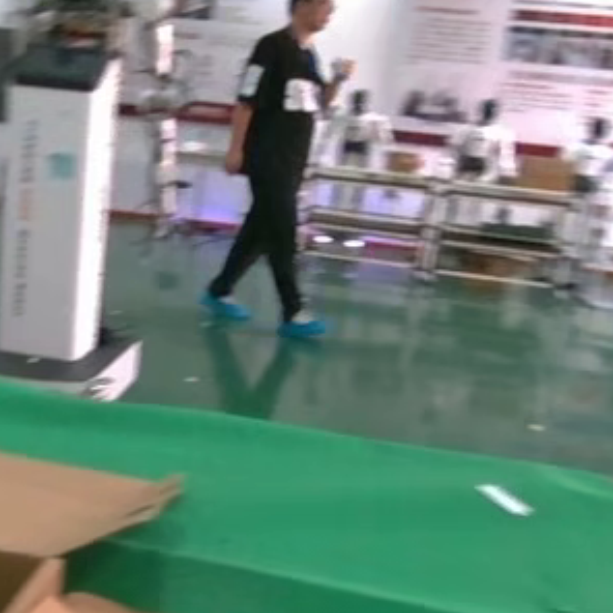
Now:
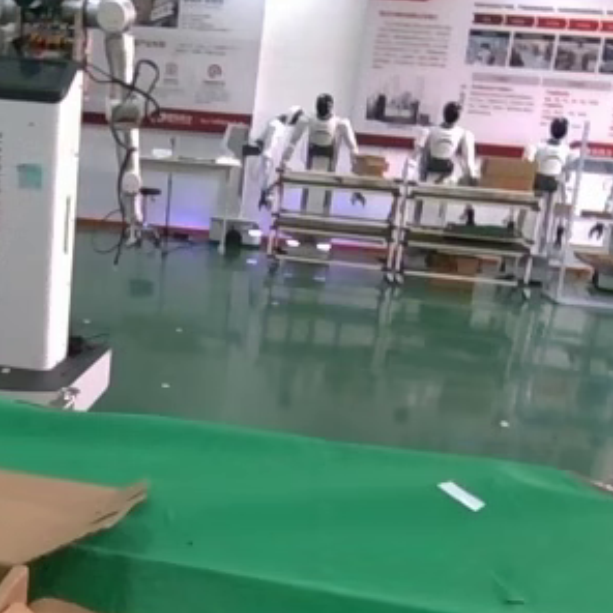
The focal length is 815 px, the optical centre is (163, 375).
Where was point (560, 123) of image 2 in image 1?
[599, 122]
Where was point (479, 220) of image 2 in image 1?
[514, 220]
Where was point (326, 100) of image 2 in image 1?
[360, 96]
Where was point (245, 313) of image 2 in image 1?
[273, 309]
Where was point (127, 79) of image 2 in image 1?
[160, 70]
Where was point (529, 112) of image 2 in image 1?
[567, 111]
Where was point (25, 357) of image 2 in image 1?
[54, 346]
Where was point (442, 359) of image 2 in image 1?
[472, 360]
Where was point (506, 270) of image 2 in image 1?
[540, 271]
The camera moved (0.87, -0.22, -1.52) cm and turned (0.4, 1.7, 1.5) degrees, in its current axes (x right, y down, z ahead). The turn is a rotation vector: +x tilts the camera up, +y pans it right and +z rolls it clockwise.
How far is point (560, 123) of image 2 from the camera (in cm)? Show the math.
Same point in image 1: (599, 122)
Lens distortion: small
Without the rotation = (599, 122) rotated by (-0.4, -1.7, -1.5) degrees = (561, 121)
Shift in y = 121 − 123 = -2 px, too small to triangulate
Estimated depth ≈ 582.6 cm
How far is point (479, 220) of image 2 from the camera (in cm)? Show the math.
Same point in image 1: (514, 220)
Lens distortion: small
Without the rotation = (514, 220) rotated by (-0.4, -1.7, -1.5) degrees = (481, 219)
Shift in x = 481 − 479 = 2 px, too small to triangulate
Estimated depth ≈ 577.3 cm
